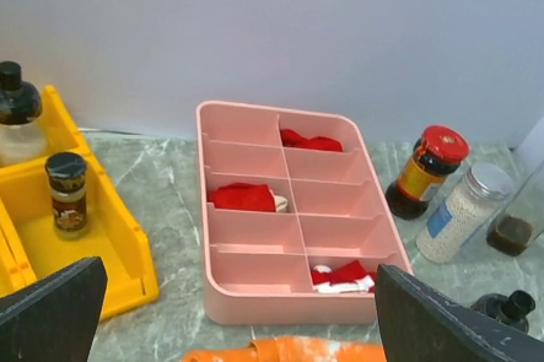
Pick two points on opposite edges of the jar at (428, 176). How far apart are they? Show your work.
Physical span ≈ 5.5 cm
Edge pixels: (408, 161), (440, 185)
Span in the image = √((440 − 408)² + (185 − 161)²) = 40 px
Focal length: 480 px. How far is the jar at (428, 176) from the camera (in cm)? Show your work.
Distance = focal length × physical span / span in the image = 480 × 5.5 / 40 = 66.0 cm
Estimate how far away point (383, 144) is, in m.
0.837
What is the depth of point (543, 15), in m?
0.708
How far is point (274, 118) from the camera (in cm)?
68.4
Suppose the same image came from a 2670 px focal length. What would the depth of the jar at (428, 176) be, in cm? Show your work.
Distance = focal length × physical span / span in the image = 2670 × 5.5 / 40 = 367.1 cm
